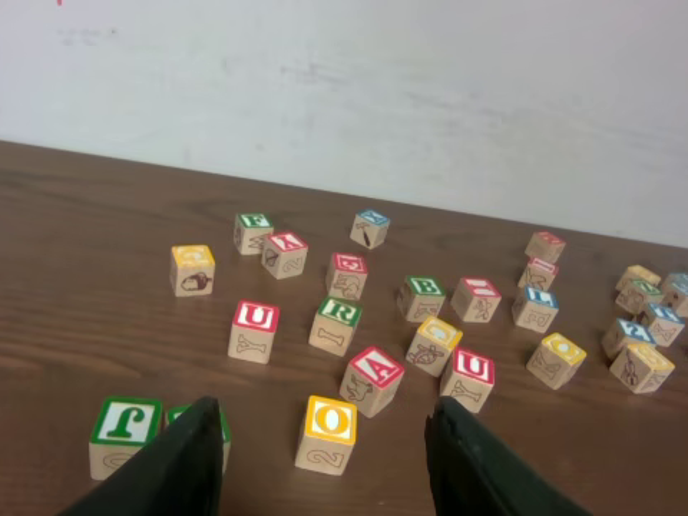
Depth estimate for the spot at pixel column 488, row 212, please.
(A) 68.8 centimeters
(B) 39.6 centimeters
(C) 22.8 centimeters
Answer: (A)
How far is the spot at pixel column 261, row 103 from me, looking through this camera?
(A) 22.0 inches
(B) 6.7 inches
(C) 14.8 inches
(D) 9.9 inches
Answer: (A)
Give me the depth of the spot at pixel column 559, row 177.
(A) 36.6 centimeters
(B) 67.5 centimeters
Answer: (B)
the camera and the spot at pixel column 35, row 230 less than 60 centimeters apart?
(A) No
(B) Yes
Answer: (B)
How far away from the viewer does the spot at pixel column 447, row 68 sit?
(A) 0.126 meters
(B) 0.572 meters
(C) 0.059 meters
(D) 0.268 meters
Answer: (B)
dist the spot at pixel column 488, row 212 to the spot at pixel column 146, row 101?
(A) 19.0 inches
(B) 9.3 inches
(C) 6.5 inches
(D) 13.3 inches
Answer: (A)
